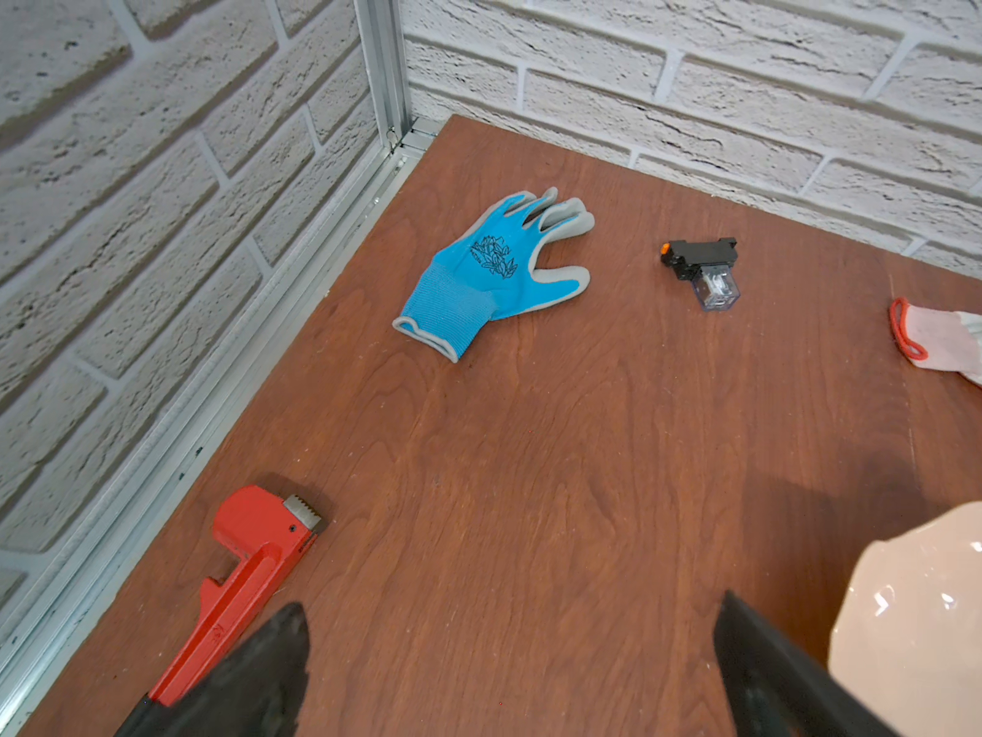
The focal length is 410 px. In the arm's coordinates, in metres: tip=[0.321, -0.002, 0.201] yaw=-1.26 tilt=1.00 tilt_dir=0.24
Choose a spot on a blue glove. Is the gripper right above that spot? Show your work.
Blue glove: pixel (481, 282)
Spot straight below the gripper: (484, 626)
Offset right in the picture ≈ -0.011 m
Offset up in the picture ≈ 0.254 m
Picture right, in the arm's axes = (cos(yaw), sin(yaw)) = (cos(-1.26), sin(-1.26)) = (0.306, -0.952)
Picture up, in the arm's axes = (-sin(yaw), cos(yaw)) = (0.952, 0.306)
Move = offset right × picture right + offset up × picture up = -0.011 × (0.306, -0.952) + 0.254 × (0.952, 0.306) = (0.238, 0.088) m
Goal = tip + move = (0.321, -0.002) + (0.238, 0.088) = (0.559, 0.086) m
Length of the move = √(0.238² + 0.088²) = 0.254 m
Lined up (within 0.02 m)? 0.254 ≥ 0.02, so no
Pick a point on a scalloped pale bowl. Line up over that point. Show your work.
Scalloped pale bowl: pixel (972, 635)
Spot straight below the gripper: (484, 626)
Offset right in the picture ≈ 0.327 m
Offset up in the picture ≈ -0.007 m
Picture right, in the arm's axes = (cos(yaw), sin(yaw)) = (cos(-1.26), sin(-1.26)) = (0.306, -0.952)
Picture up, in the arm's axes = (-sin(yaw), cos(yaw)) = (0.952, 0.306)
Move = offset right × picture right + offset up × picture up = 0.327 × (0.306, -0.952) + (-0.007) × (0.952, 0.306) = (0.093, -0.313) m
Goal = tip + move = (0.321, -0.002) + (0.093, -0.313) = (0.414, -0.315) m
Length of the move = √(0.093² + (-0.313)²) = 0.327 m
Lined up to begin with (within 0.02 m)? 0.327 ≥ 0.02, so no
